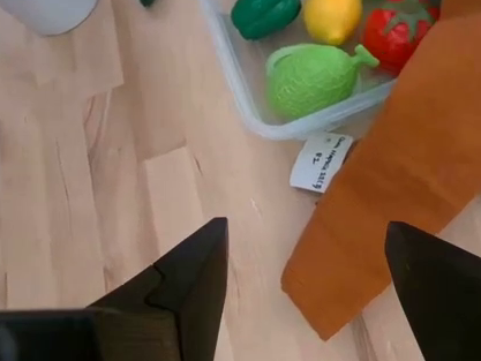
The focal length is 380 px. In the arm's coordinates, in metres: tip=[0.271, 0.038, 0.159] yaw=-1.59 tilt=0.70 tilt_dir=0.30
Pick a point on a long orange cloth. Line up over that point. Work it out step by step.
Long orange cloth: pixel (457, 123)
Spot straight below the gripper: (339, 264)
Offset right in the picture ~ 0.070 m
Offset up in the picture ~ 0.071 m
Picture right, in the arm's axes = (cos(yaw), sin(yaw)) = (cos(-1.59), sin(-1.59)) = (-0.019, -1.000)
Picture up, in the arm's axes = (-sin(yaw), cos(yaw)) = (1.000, -0.019)
Move = offset right * picture right + offset up * picture up = 0.070 * (-0.019, -1.000) + 0.071 * (1.000, -0.019) = (0.070, -0.071) m
Target = tip + move = (0.271, 0.038) + (0.070, -0.071) = (0.341, -0.033) m
Distance to move = sqrt(0.070**2 + (-0.071)**2) = 0.100 m
Lined up before moving (within 0.02 m)? 0.100 >= 0.02, so no
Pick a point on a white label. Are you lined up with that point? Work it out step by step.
White label: pixel (320, 160)
Spot straight below the gripper: (339, 264)
Offset right in the picture ~ -0.011 m
Offset up in the picture ~ 0.074 m
Picture right, in the arm's axes = (cos(yaw), sin(yaw)) = (cos(-1.59), sin(-1.59)) = (-0.019, -1.000)
Picture up, in the arm's axes = (-sin(yaw), cos(yaw)) = (1.000, -0.019)
Move = offset right * picture right + offset up * picture up = -0.011 * (-0.019, -1.000) + 0.074 * (1.000, -0.019) = (0.074, 0.010) m
Target = tip + move = (0.271, 0.038) + (0.074, 0.010) = (0.345, 0.048) m
Distance to move = sqrt(0.074**2 + 0.010**2) = 0.075 m
Lined up (within 0.02 m)? 0.075 >= 0.02, so no
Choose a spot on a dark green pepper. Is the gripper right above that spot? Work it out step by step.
Dark green pepper: pixel (265, 4)
Spot straight below the gripper: (339, 264)
Offset right in the picture ~ -0.043 m
Offset up in the picture ~ 0.187 m
Picture right, in the arm's axes = (cos(yaw), sin(yaw)) = (cos(-1.59), sin(-1.59)) = (-0.019, -1.000)
Picture up, in the arm's axes = (-sin(yaw), cos(yaw)) = (1.000, -0.019)
Move = offset right * picture right + offset up * picture up = -0.043 * (-0.019, -1.000) + 0.187 * (1.000, -0.019) = (0.188, 0.039) m
Target = tip + move = (0.271, 0.038) + (0.188, 0.039) = (0.459, 0.077) m
Distance to move = sqrt(0.188**2 + 0.039**2) = 0.192 m
Lined up (within 0.02 m)? 0.192 >= 0.02, so no
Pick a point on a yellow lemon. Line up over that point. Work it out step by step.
Yellow lemon: pixel (335, 10)
Spot straight below the gripper: (339, 264)
Offset right in the picture ~ 0.008 m
Offset up in the picture ~ 0.174 m
Picture right, in the arm's axes = (cos(yaw), sin(yaw)) = (cos(-1.59), sin(-1.59)) = (-0.019, -1.000)
Picture up, in the arm's axes = (-sin(yaw), cos(yaw)) = (1.000, -0.019)
Move = offset right * picture right + offset up * picture up = 0.008 * (-0.019, -1.000) + 0.174 * (1.000, -0.019) = (0.174, -0.011) m
Target = tip + move = (0.271, 0.038) + (0.174, -0.011) = (0.445, 0.027) m
Distance to move = sqrt(0.174**2 + (-0.011)**2) = 0.174 m
Lined up before moving (within 0.02 m)? 0.174 >= 0.02, so no
